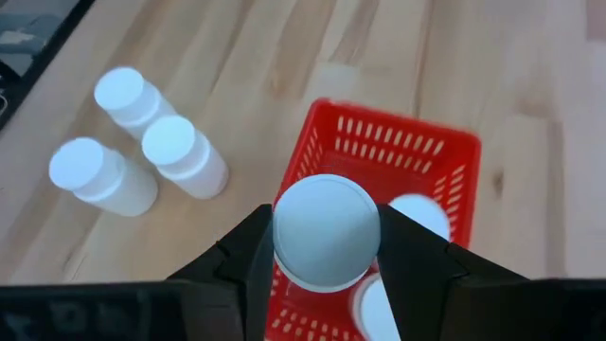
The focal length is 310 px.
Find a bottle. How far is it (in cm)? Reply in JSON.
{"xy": [91, 170], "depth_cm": 19.5}
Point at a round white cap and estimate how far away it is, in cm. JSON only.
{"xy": [327, 225], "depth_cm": 9.7}
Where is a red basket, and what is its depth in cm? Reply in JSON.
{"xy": [402, 155], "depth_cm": 23.3}
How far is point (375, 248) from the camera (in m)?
0.10
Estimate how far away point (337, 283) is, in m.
0.09
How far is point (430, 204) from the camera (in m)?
0.17
